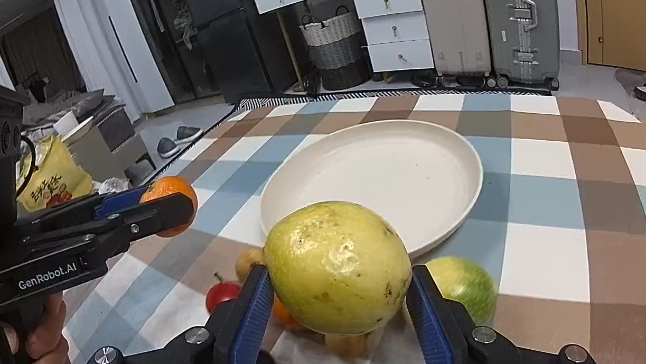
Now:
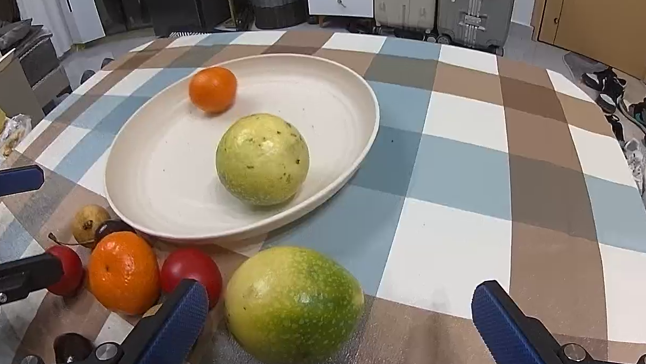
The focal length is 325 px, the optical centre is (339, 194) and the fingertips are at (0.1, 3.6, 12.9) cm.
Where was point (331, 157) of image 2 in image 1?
[450, 199]
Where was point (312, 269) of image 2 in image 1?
[467, 266]
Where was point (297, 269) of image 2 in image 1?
[457, 267]
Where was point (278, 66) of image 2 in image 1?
[386, 130]
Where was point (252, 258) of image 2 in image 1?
[428, 265]
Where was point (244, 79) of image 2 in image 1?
[361, 142]
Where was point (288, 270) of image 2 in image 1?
[453, 268]
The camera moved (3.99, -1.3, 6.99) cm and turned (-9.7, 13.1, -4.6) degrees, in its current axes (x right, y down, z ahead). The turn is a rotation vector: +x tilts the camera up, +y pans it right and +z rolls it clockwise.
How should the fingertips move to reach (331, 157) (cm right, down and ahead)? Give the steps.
Match in image 1: (450, 199)
Lens distortion: too large to triangulate
Estimated depth ≈ 22.8 cm
Right of the camera = (x - centre x) * depth / focal length = (331 - 339) * 22.8 / 325 = -0.6 cm
Down from the camera = (y - centre y) * depth / focal length = (157 - 194) * 22.8 / 325 = -2.6 cm
Offset = (right, down, depth) - fingertips = (-0.6, -2.6, 22.8) - (0.1, 3.6, 12.9) = (-0.7, -6.2, 9.9) cm
Between the fingers? no
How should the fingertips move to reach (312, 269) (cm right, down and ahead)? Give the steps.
Match in image 1: (467, 266)
Lens distortion: too large to triangulate
Estimated depth ≈ 11.9 cm
Right of the camera = (x - centre x) * depth / focal length = (312 - 339) * 11.9 / 325 = -1.0 cm
Down from the camera = (y - centre y) * depth / focal length = (269 - 194) * 11.9 / 325 = 2.7 cm
Offset = (right, down, depth) - fingertips = (-1.0, 2.7, 11.9) - (0.1, 3.6, 12.9) = (-1.1, -0.9, -1.0) cm
Between the fingers? maybe
